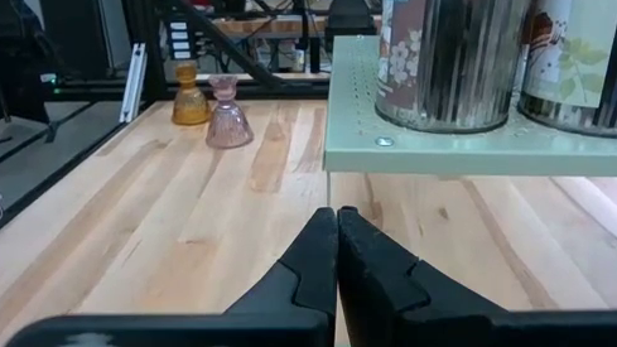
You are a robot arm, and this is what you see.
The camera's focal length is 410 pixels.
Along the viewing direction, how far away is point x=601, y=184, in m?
I'd estimate 0.460 m.
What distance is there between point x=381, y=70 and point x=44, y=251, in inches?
Best guess: 13.5 in.
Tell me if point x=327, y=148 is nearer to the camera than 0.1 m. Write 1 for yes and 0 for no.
0
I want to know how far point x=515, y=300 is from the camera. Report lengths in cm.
I'd say 31.4 cm.
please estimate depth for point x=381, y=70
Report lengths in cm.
Approximately 22.7 cm.
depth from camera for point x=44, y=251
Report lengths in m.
I'd say 0.374 m.
